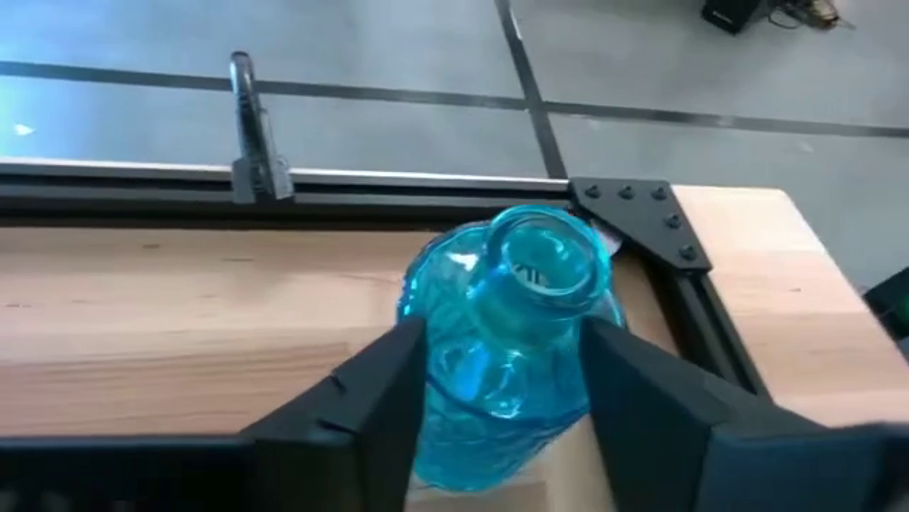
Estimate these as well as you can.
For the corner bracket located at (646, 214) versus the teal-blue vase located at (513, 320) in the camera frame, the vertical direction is up.
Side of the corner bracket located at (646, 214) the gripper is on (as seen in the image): left
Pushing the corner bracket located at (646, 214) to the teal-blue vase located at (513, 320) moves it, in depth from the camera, closer
